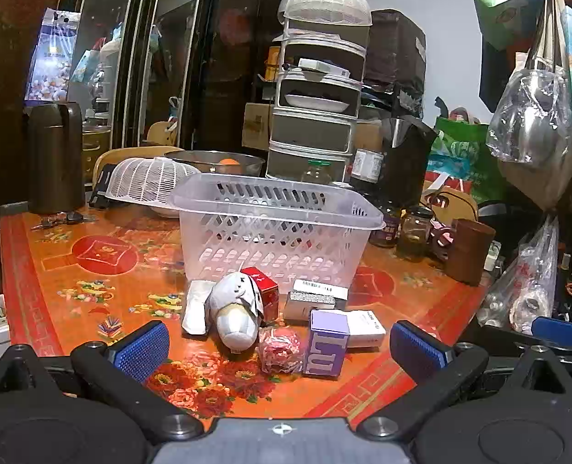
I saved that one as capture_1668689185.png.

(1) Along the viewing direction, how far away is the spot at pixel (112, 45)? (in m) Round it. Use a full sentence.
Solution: Measured from the camera, the spot at pixel (112, 45) is 1.04 m away.
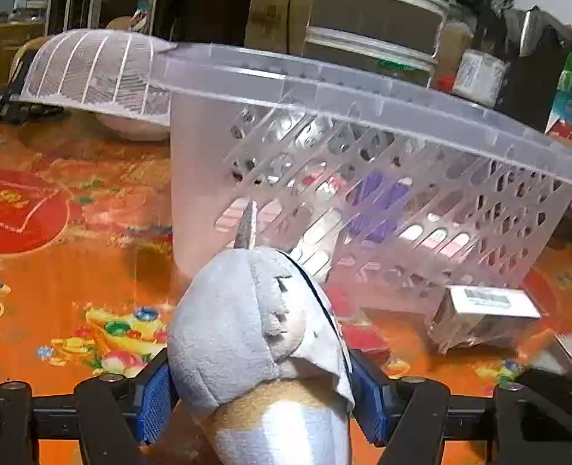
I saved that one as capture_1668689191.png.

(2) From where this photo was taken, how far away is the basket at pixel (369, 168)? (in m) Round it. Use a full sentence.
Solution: In camera coordinates, the basket at pixel (369, 168) has a depth of 0.22 m.
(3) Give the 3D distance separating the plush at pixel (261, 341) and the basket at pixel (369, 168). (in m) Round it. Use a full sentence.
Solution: The plush at pixel (261, 341) and the basket at pixel (369, 168) sit about 0.14 m from each other.
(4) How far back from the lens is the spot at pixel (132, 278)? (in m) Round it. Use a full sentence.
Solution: From the lens, the spot at pixel (132, 278) is about 0.26 m away.
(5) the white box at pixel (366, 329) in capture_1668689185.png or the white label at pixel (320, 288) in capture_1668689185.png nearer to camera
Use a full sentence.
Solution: From the camera's viewpoint, the closer of the white box at pixel (366, 329) in capture_1668689185.png and the white label at pixel (320, 288) in capture_1668689185.png is the white box.
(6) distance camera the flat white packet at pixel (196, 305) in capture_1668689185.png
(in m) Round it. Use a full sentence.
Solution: Seen from the camera, the flat white packet at pixel (196, 305) in capture_1668689185.png lies at a depth of 0.36 m.
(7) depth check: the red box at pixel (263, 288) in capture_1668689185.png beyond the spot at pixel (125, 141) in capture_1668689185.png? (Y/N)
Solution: N
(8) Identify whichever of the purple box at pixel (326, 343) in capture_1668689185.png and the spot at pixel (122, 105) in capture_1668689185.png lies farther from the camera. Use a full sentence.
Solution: Of the purple box at pixel (326, 343) in capture_1668689185.png and the spot at pixel (122, 105) in capture_1668689185.png, the more remote from the camera is the spot at pixel (122, 105) in capture_1668689185.png.
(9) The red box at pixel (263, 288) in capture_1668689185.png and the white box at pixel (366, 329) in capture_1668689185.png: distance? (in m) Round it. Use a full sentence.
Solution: The segment joining the red box at pixel (263, 288) in capture_1668689185.png and the white box at pixel (366, 329) in capture_1668689185.png has a length of 0.13 m.
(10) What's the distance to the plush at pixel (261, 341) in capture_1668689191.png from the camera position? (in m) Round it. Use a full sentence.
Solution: Judging by eye, the plush at pixel (261, 341) in capture_1668689191.png is 0.11 m from the camera.
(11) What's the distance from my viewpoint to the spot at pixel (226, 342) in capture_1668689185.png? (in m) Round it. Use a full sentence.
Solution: The range from the camera to the spot at pixel (226, 342) in capture_1668689185.png is 0.33 m.
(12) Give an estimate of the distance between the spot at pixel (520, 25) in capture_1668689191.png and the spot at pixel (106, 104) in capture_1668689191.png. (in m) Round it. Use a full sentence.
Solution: The 3D distance between the spot at pixel (520, 25) in capture_1668689191.png and the spot at pixel (106, 104) in capture_1668689191.png comes to 0.55 m.
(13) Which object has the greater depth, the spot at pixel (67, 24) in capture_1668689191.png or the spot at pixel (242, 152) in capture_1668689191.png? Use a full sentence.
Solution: For the spot at pixel (67, 24) in capture_1668689191.png versus the spot at pixel (242, 152) in capture_1668689191.png, the deeper object is the spot at pixel (67, 24) in capture_1668689191.png.
